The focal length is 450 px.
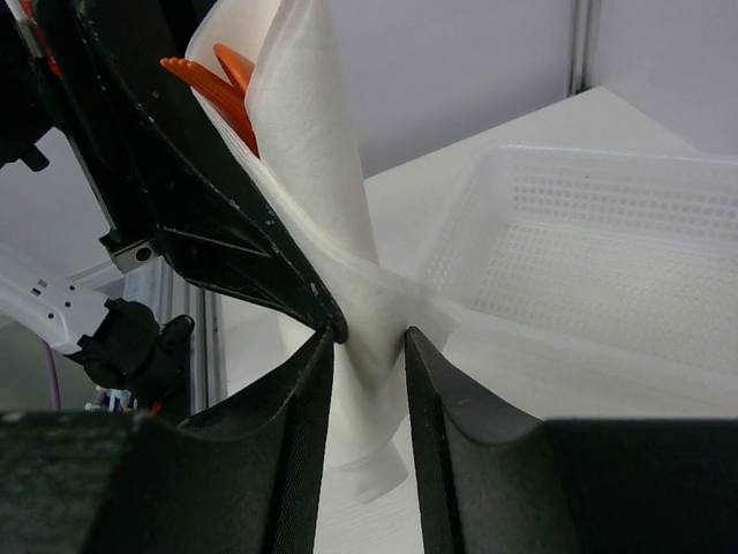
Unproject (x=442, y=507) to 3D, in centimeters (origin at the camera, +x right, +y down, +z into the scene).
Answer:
(1.1, 3.7, 7.2)

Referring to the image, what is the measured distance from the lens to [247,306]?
646 millimetres

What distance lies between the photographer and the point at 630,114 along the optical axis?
26.52 inches

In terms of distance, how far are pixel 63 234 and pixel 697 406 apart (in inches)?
35.21

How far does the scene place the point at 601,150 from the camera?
509 mm

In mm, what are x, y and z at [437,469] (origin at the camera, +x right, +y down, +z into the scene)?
(11, 32, 75)

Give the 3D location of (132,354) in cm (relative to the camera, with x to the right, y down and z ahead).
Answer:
(-27.1, 8.3, 50.0)

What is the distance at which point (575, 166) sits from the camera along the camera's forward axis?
0.53 metres

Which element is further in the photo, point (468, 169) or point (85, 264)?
point (85, 264)

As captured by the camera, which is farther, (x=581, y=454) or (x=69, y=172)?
(x=69, y=172)

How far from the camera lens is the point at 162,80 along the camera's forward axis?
0.445 feet

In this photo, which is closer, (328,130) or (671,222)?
(328,130)

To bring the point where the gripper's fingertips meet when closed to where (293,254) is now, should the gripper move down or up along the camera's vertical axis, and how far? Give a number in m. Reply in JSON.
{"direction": "up", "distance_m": 0.025}

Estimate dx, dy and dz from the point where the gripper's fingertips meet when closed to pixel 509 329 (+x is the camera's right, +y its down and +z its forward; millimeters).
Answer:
(124, 28, 261)

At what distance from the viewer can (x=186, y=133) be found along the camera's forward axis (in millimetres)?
140

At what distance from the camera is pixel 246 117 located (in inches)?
5.04

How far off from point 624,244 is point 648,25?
1.029 ft

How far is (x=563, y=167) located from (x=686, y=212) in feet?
0.46

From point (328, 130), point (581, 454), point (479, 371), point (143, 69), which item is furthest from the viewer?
point (479, 371)

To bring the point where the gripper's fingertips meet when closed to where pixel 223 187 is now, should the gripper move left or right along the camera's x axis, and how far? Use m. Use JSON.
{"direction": "left", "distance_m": 0.047}

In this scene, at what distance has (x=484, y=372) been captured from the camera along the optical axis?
0.49 metres

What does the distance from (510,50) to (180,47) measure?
70.6 cm

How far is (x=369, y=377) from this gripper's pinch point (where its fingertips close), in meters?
0.02

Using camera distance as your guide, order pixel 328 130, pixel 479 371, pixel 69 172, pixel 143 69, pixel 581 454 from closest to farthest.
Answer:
pixel 581 454
pixel 328 130
pixel 143 69
pixel 479 371
pixel 69 172

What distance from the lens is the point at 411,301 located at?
14.4 centimetres

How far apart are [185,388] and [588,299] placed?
0.50m

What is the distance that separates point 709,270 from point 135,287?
0.80 m
